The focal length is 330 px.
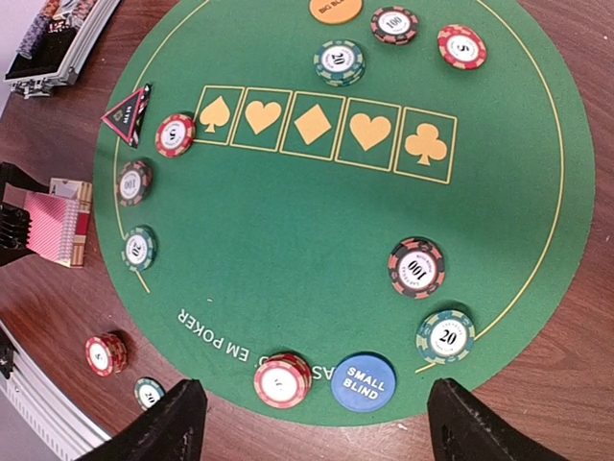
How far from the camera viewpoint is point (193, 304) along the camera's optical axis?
0.847ft

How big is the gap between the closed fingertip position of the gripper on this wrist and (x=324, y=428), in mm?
176

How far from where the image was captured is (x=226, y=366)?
0.813ft

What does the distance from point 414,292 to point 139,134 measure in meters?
0.29

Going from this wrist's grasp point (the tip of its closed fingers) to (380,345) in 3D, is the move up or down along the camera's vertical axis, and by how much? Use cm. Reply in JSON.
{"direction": "down", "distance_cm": 3.2}

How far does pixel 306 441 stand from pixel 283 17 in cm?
38.0

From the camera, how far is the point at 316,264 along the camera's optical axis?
0.791 ft

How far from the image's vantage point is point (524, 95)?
0.22 meters

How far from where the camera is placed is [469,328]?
0.21 metres

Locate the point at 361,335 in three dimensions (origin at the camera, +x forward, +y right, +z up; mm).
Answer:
(230, 36, -80)

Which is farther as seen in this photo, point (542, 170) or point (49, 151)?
point (49, 151)

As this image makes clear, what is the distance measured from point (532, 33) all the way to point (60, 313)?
58.4 cm

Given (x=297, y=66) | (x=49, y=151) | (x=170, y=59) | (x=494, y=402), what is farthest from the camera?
(x=49, y=151)

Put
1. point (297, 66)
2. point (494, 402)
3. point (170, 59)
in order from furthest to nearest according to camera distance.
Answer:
point (170, 59)
point (297, 66)
point (494, 402)

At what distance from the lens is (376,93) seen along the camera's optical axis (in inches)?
9.58

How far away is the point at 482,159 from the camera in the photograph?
0.22 m

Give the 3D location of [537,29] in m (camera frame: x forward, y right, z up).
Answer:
(0.218, 0.216, 0.189)

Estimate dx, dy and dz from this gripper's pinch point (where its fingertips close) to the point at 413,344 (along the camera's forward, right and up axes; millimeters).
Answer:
(130, 74, -31)

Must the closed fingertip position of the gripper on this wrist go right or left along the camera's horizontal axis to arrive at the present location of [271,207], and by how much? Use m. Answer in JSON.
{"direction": "left", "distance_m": 0.033}

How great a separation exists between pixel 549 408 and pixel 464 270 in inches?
5.99

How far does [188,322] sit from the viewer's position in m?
0.26

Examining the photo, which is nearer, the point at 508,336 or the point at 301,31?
the point at 508,336

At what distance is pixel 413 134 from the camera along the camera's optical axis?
23.5cm

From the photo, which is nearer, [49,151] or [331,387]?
[331,387]

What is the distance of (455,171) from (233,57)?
221 mm

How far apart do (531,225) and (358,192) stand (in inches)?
5.48

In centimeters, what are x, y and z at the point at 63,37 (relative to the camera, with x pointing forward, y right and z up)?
(31.8, -35.8, 27.4)
